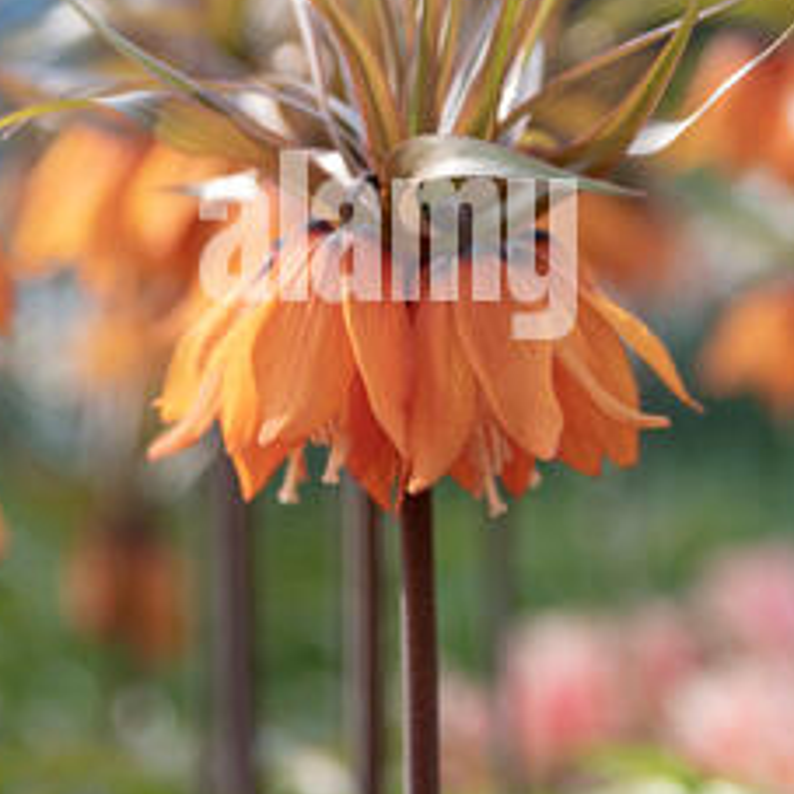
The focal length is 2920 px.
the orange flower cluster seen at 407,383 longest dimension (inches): 5.9
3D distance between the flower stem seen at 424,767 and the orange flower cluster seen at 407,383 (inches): 4.9
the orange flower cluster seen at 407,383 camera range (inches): 33.3
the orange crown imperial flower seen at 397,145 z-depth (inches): 34.3
